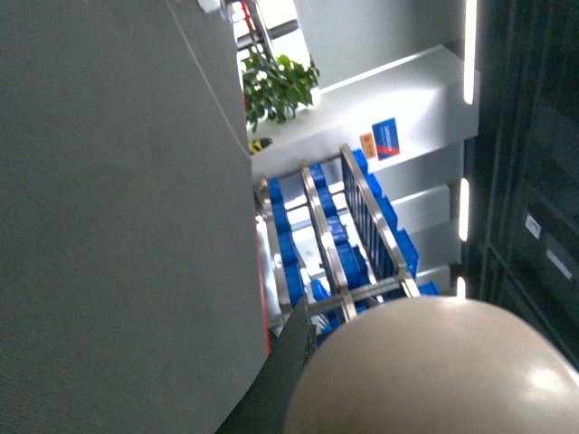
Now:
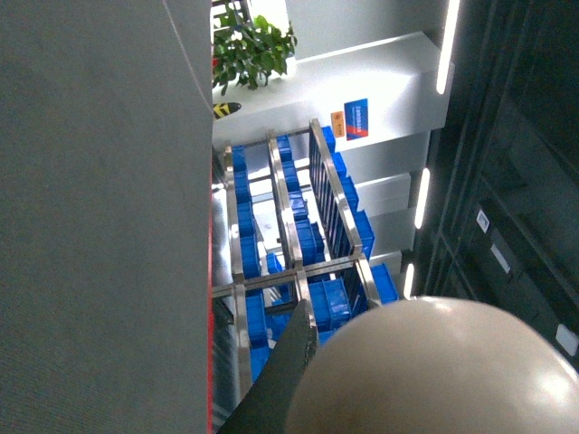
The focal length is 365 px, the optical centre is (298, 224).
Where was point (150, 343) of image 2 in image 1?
[223, 382]
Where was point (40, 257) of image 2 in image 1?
[137, 318]
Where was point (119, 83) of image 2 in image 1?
[176, 155]
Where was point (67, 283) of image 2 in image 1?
[157, 337]
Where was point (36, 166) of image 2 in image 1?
[127, 243]
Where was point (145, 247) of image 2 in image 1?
[209, 295]
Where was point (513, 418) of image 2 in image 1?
on the gripper
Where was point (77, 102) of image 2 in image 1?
[148, 181]
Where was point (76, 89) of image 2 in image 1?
[146, 170]
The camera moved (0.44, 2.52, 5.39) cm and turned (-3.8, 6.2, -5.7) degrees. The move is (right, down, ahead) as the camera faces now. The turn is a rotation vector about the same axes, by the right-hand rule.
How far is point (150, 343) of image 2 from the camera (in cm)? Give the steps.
Match in image 1: (223, 382)
Lens distortion: small
Corrected for the turn = (223, 382) rotated by (3.8, -6.2, 5.7) degrees = (169, 348)
Parallax in x = 169 − 150 = 19 px
Pixels from centre = 169 − 298 = -129 px
Depth = (focal length × move right − pixels from centre × move ahead) / parallax = (365 × 0.44 − (-129) × 5.39) / 19 = (160.6 − (-695.31)) / 19 = 855.91 / 19 = 45.0 cm
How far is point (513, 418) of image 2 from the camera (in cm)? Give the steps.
Match in image 1: it moves with the camera, so can't triangulate
Depth ≈ 6.1 cm
